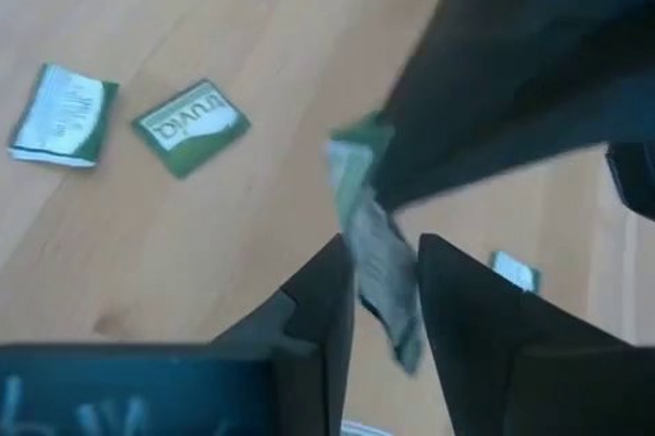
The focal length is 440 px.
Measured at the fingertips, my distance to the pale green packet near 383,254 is 0.016 m.
